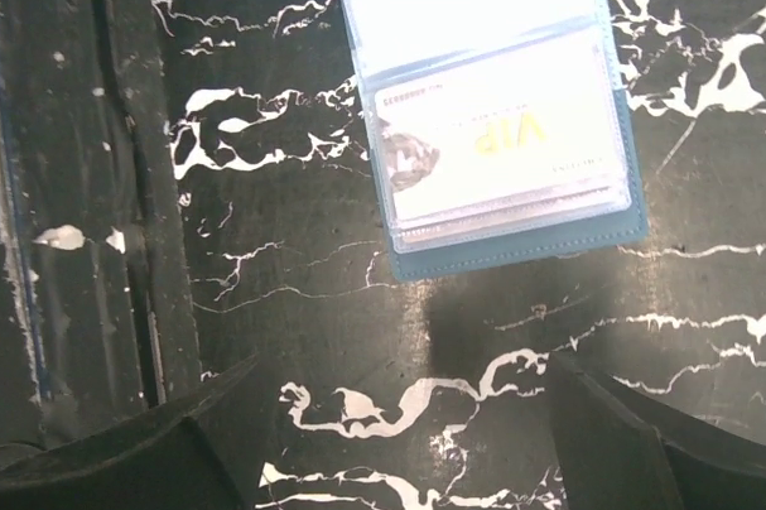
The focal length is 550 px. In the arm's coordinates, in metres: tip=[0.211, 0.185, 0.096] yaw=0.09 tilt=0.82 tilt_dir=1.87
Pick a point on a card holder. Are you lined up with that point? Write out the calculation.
Card holder: pixel (497, 112)
Going straight down, the gripper lands at: (455, 322)
Offset right in the picture ≈ 0.019 m
Offset up in the picture ≈ 0.083 m
Picture right, in the arm's axes = (cos(yaw), sin(yaw)) = (cos(0.09), sin(0.09)) = (0.996, 0.090)
Picture up, in the arm's axes = (-sin(yaw), cos(yaw)) = (-0.090, 0.996)
Move = offset right * picture right + offset up * picture up = 0.019 * (0.996, 0.090) + 0.083 * (-0.090, 0.996) = (0.011, 0.084) m
Target = tip + move = (0.211, 0.185) + (0.011, 0.084) = (0.222, 0.269) m
Distance to move = sqrt(0.011^2 + 0.084^2) = 0.085 m
Lined up (within 0.02 m)? 0.085 >= 0.02, so no
